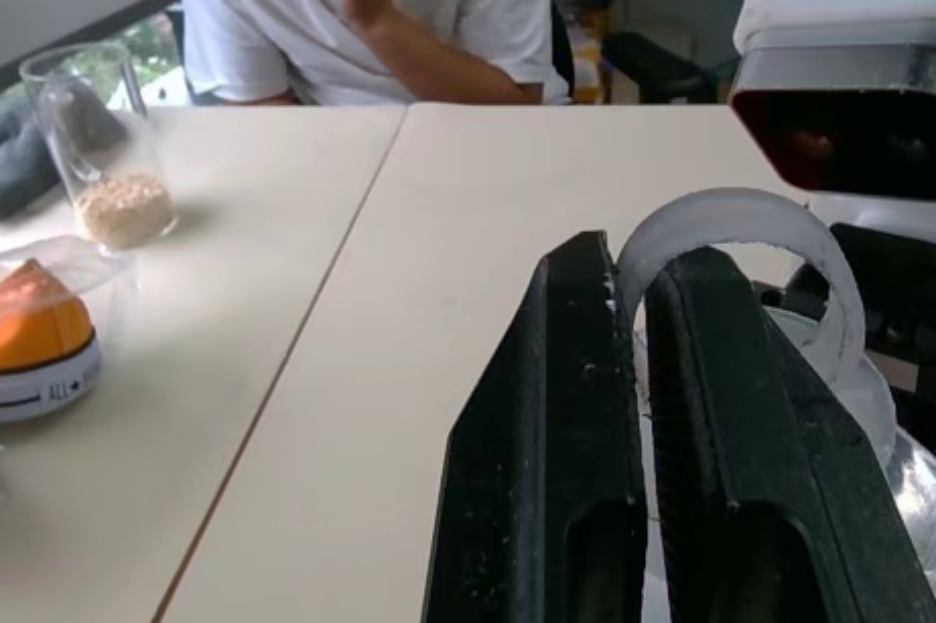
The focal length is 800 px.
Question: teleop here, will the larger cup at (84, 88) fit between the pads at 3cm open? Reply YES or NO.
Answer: NO

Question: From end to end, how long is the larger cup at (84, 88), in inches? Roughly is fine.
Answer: Looks like 5in.

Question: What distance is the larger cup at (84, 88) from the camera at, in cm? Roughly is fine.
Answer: Approximately 48cm.

